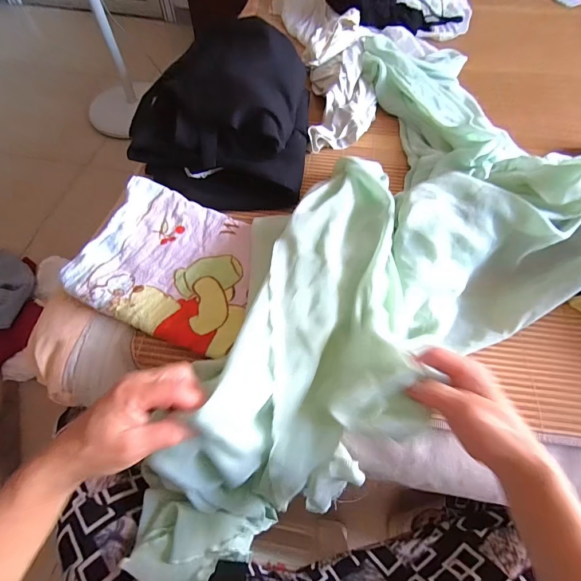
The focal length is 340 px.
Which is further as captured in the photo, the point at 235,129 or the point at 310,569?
the point at 235,129

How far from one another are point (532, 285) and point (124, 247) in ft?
1.741

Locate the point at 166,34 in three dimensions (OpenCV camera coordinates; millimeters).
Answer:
(-501, -1034, 1375)

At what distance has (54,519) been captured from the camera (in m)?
0.258

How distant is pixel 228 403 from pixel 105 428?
8.9cm

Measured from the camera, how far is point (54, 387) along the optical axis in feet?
1.337

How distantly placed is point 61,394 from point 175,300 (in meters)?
0.174

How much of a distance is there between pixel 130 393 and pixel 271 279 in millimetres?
173

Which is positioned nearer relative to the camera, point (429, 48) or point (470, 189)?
point (470, 189)

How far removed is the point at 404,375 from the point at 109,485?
367 mm

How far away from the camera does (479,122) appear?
0.607 m

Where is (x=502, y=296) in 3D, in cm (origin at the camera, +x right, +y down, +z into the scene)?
(26.9, 0.8, 43.2)

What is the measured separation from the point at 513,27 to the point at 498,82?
0.263 metres

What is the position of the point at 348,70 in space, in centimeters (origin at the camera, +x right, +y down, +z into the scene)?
(10.9, -41.4, 64.0)

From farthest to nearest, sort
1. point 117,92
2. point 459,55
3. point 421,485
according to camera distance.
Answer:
1. point 117,92
2. point 459,55
3. point 421,485

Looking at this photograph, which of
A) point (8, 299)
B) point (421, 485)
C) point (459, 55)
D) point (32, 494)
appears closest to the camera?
point (32, 494)

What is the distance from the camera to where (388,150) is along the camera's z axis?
1.965 feet

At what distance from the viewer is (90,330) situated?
423 mm

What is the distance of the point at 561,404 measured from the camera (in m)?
0.384

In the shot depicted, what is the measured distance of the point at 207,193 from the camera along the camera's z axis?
574mm

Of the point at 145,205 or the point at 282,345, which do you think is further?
the point at 145,205

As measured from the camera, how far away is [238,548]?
387mm

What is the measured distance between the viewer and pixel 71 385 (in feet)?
1.348
